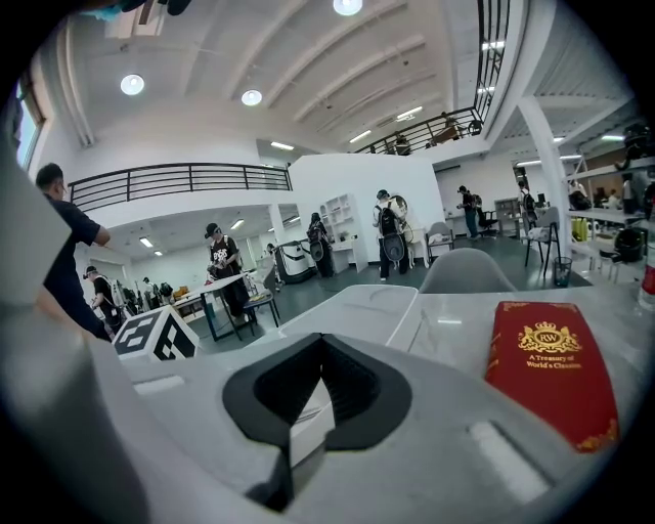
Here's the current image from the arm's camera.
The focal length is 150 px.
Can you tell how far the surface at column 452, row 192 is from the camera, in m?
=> 3.289 metres.
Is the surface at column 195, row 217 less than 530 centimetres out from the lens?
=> Yes.
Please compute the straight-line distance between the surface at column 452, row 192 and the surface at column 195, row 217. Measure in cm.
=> 668.8 centimetres.
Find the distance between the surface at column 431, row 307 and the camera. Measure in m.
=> 0.355 metres.
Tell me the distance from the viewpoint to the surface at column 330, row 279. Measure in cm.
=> 338.4 centimetres.
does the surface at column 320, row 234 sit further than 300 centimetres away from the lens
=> Yes.
